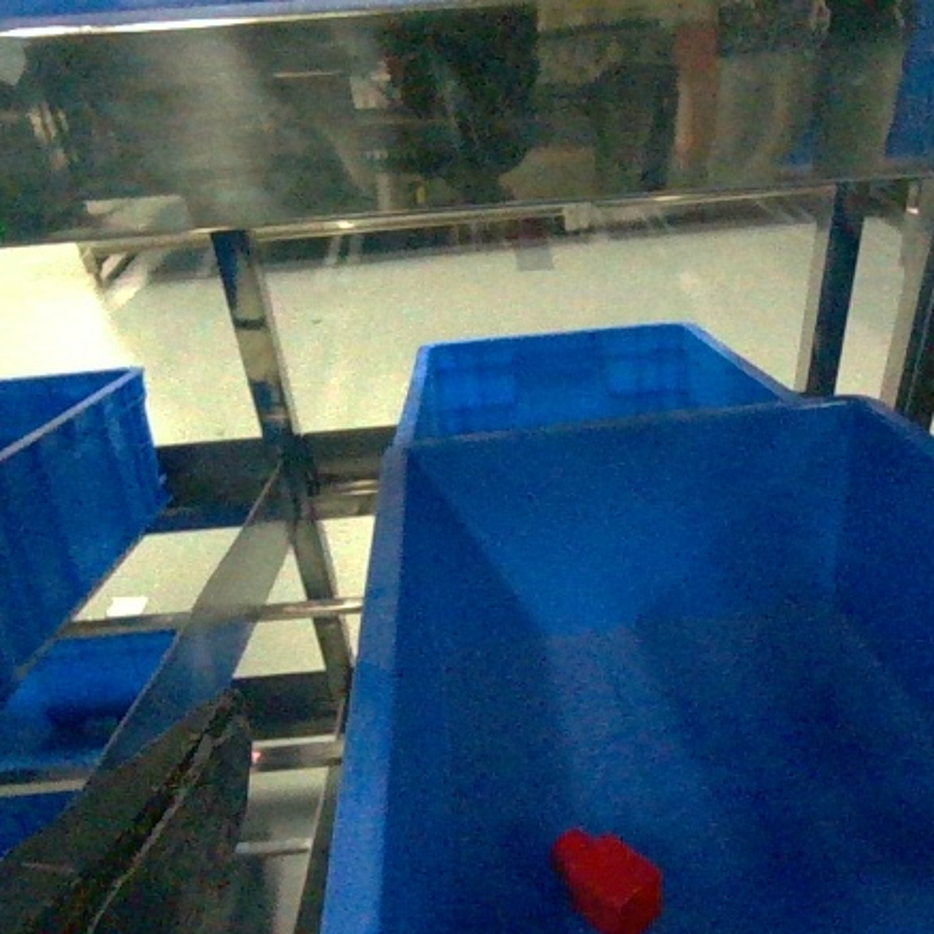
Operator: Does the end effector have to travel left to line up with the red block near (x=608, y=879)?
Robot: No.
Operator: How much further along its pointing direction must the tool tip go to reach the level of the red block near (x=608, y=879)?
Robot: 19.8cm.
